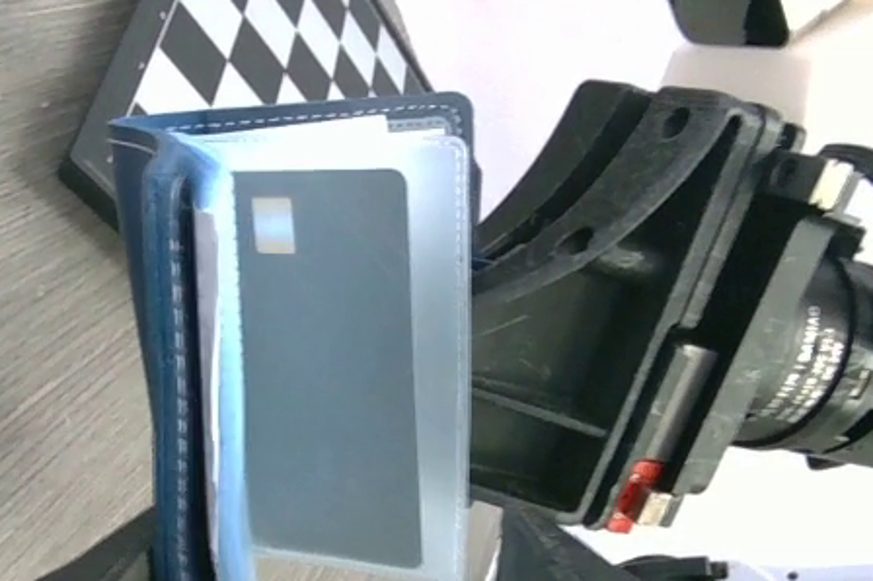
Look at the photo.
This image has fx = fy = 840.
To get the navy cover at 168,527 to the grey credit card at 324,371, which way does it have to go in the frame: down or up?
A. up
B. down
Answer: A. up
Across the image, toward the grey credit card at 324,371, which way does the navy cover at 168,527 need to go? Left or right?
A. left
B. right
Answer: B. right
